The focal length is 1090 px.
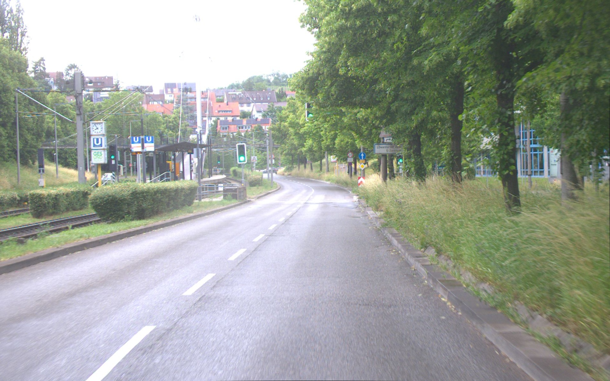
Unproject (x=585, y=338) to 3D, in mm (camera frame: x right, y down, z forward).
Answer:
(2230, 1194, 8594)

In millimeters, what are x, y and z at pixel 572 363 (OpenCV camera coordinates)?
(2019, 1314, 8138)

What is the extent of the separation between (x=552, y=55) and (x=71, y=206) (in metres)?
33.4

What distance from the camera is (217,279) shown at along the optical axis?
16.7 meters

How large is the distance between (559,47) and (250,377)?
30.9 ft

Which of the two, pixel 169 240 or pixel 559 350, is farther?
pixel 169 240

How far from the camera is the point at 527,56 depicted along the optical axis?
17145 mm

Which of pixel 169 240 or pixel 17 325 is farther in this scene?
pixel 169 240

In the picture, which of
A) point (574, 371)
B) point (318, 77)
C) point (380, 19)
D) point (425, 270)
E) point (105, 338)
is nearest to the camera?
point (574, 371)

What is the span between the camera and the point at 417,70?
24.5 m

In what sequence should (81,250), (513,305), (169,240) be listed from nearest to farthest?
(513,305) < (81,250) < (169,240)

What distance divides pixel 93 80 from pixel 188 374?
162ft

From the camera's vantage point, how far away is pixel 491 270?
13261 millimetres

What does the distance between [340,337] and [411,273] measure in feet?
24.8

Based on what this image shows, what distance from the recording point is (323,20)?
24132 mm

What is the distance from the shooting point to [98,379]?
8.39m

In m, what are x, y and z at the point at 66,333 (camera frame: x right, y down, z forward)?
(-2.41, 1.49, 11.09)

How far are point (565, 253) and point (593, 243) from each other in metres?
0.57

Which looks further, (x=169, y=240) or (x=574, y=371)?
(x=169, y=240)

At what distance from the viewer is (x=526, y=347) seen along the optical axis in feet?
30.0

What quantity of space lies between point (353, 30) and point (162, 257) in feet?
21.3

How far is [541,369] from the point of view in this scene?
8142mm

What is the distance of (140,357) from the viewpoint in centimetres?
954
